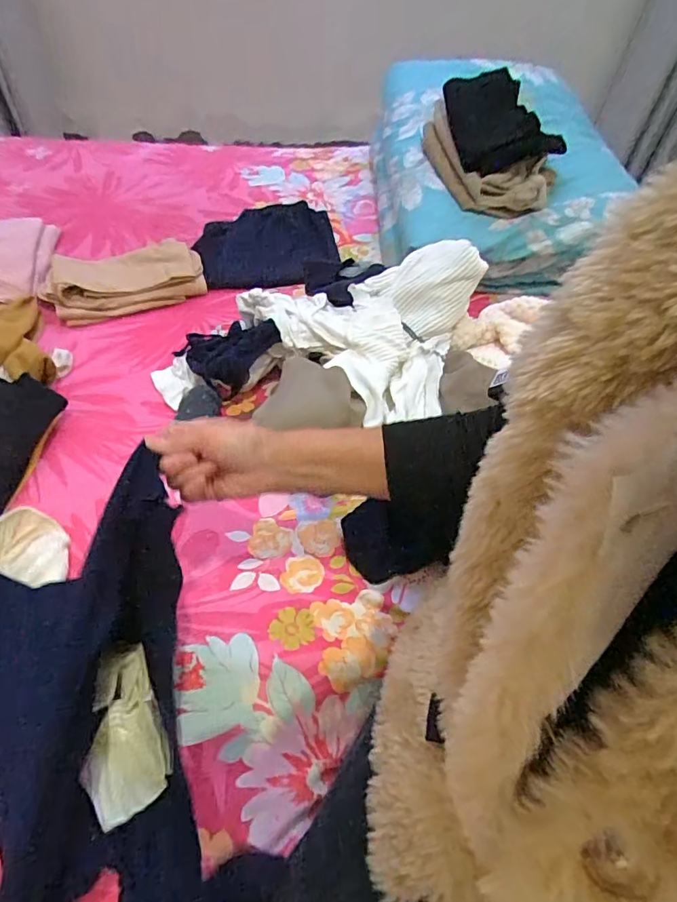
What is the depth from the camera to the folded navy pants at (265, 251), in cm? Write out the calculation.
Edge pixels: (199, 258), (333, 234)
True size across the line of sight: about 27.4 cm
Size in the image = sqrt((333 - 199)^2 + (258 - 234)^2) = 136 px
Focal length: about 500 px
Depth = focal length * true size / size in the image = 500 * 27.4 / 136 = 100.7 cm
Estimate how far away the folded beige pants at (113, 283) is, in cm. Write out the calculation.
Edge pixels: (38, 294), (204, 274)
True size across the line of sight: about 30.2 cm
Size in the image = sqrt((204 - 38)^2 + (294 - 274)^2) = 167 px
Depth = focal length * true size / size in the image = 500 * 30.2 / 167 = 90.4 cm
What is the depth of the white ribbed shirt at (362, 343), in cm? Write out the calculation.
Edge pixels: (245, 323), (485, 261)
True size across the line of sight: about 36.9 cm
Size in the image = sqrt((485 - 245)^2 + (323 - 261)^2) = 248 px
Depth = focal length * true size / size in the image = 500 * 36.9 / 248 = 74.4 cm
